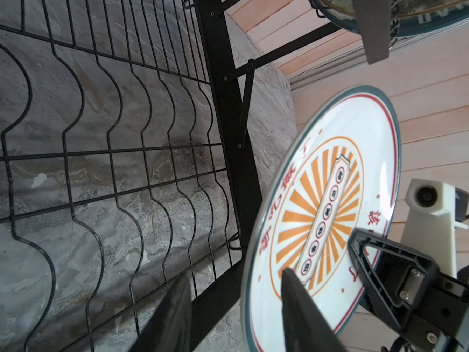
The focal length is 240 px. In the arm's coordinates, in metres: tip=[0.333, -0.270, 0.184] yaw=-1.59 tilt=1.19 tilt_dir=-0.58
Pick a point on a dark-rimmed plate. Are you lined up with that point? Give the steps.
Dark-rimmed plate: at (430, 18)
Where the gripper would land if lowered straight down: (60, 277)
Error right in the picture: about 0.124 m
Error up in the picture: about 0.184 m
Picture right, in the arm's axes = (cos(yaw), sin(yaw)) = (cos(-1.59), sin(-1.59)) = (-0.019, -1.000)
Picture up, in the arm's axes = (-sin(yaw), cos(yaw)) = (1.000, -0.019)
Move = error right * picture right + error up * picture up = 0.124 * (-0.019, -1.000) + 0.184 * (1.000, -0.019) = (0.182, -0.127) m
New position = tip + move = (0.333, -0.270) + (0.182, -0.127) = (0.515, -0.397) m
Distance to move = sqrt(0.182^2 + (-0.127)^2) = 0.222 m
Lined up (within 0.02 m)? 0.222 >= 0.02, so no
